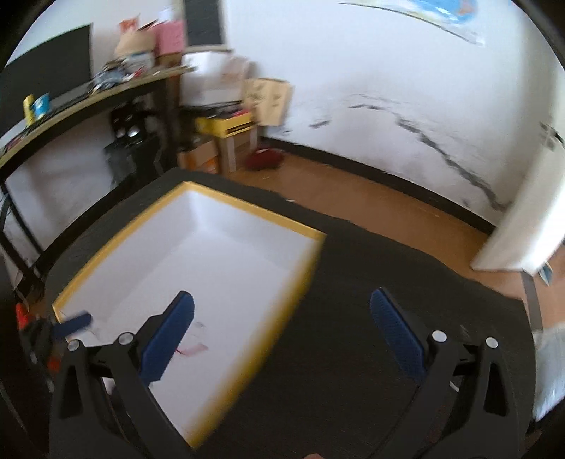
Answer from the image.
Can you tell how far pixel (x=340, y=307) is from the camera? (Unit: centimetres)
around 31.3 centimeters
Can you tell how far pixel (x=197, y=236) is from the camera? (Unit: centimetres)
around 39.4 centimeters
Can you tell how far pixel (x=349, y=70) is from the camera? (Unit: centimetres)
around 106.0 centimeters
